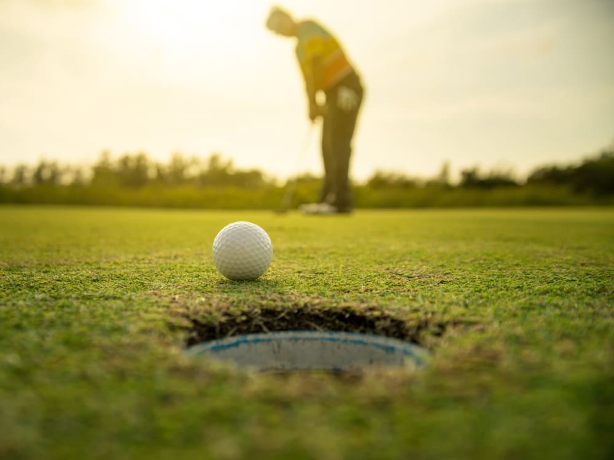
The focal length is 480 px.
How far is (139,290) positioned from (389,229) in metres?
4.29

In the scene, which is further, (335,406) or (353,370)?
(353,370)

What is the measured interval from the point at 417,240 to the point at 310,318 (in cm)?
296

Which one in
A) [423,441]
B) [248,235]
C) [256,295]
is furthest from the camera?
[248,235]

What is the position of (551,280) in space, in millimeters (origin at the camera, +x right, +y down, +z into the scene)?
(1239, 257, 2408)

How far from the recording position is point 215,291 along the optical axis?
7.07 feet

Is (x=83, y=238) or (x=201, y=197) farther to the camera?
(x=201, y=197)

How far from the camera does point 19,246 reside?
4.09 metres

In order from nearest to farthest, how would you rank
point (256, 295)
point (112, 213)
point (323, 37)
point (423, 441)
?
point (423, 441), point (256, 295), point (323, 37), point (112, 213)

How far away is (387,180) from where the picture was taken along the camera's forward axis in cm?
1894

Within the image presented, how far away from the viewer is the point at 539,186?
1767 centimetres

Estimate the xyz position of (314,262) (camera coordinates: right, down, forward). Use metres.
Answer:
(0.05, 0.21, 3.14)

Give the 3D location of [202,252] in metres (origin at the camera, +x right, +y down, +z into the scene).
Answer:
(-0.83, 0.18, 3.79)

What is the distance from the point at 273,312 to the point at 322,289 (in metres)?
0.38

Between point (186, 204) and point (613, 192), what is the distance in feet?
51.6

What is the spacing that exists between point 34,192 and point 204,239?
597 inches

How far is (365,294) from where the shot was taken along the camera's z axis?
6.84 ft

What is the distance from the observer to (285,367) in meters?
1.75

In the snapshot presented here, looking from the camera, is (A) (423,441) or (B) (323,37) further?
(B) (323,37)

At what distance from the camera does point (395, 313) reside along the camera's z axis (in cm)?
178

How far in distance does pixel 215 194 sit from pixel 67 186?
6.21 m

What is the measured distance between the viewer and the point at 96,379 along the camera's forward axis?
1.15m

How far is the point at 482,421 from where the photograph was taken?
968 millimetres
